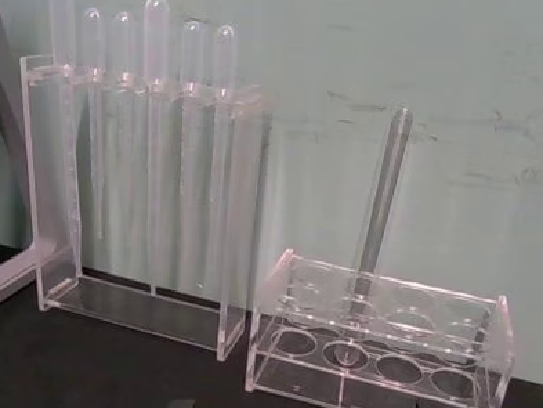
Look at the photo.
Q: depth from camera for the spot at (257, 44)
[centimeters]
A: Approximately 38.0 cm.
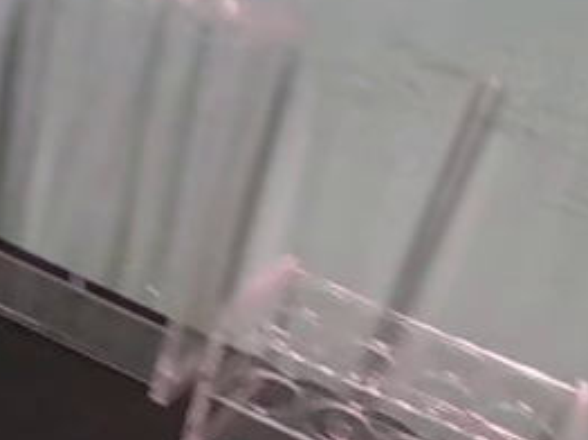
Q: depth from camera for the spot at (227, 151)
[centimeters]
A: Approximately 45.2 cm.
